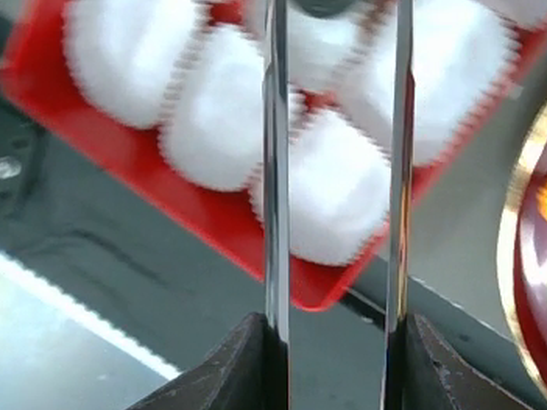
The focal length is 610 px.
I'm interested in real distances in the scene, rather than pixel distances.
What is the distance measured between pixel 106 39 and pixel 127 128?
0.05 m

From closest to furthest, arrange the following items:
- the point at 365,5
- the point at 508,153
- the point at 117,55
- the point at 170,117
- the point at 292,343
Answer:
the point at 365,5 → the point at 508,153 → the point at 170,117 → the point at 117,55 → the point at 292,343

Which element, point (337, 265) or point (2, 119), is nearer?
point (337, 265)

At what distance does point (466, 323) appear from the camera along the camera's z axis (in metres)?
0.36

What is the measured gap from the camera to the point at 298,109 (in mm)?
316

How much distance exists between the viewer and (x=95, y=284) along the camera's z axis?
42.6 cm

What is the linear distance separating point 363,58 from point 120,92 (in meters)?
0.14

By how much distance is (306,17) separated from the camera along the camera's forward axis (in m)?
0.31

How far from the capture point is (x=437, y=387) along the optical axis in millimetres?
94

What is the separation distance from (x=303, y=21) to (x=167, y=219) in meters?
0.15

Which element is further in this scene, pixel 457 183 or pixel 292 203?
pixel 292 203

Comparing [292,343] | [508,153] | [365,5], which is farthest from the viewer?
[292,343]

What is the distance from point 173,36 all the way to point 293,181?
10.2cm

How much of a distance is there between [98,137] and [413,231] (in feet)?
0.58

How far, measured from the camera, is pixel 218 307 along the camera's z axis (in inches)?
15.72

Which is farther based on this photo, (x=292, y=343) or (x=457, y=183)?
(x=292, y=343)

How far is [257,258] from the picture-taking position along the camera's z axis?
0.33m

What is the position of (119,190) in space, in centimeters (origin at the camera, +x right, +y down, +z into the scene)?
(-9.5, -0.8, 39.7)

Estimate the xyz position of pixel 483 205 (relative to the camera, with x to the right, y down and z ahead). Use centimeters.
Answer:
(11.4, 0.0, 32.1)

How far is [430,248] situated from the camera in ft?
1.11

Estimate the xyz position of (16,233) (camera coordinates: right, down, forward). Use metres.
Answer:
(-0.172, 0.020, 0.435)

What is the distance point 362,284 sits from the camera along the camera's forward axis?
37.5cm

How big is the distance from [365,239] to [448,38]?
11.3cm
